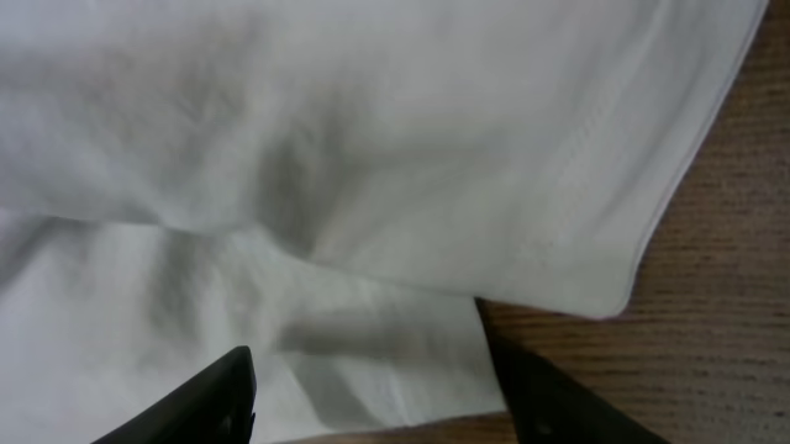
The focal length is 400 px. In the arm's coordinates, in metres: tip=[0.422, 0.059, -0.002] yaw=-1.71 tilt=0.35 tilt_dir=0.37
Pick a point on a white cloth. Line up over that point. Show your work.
White cloth: at (448, 141)
Where the gripper would land: (393, 360)
Gap right in the image: about 0.013 m
Gap up in the image: about 0.053 m
Image right, in the arm's axes = (cos(yaw), sin(yaw)) = (cos(-1.71), sin(-1.71)) = (-0.139, -0.990)
Image up, in the arm's axes = (-sin(yaw), cos(yaw)) = (0.990, -0.139)
Move = gap right * image right + gap up * image up = 0.013 * (-0.139, -0.990) + 0.053 * (0.990, -0.139) = (0.051, -0.020) m
New position = tip + move = (0.422, 0.059) + (0.051, -0.020) = (0.473, 0.039) m
Length of the move = sqrt(0.051^2 + (-0.020)^2) = 0.055 m
Lined up before the move (within 0.02 m)? 0.055 >= 0.02, so no
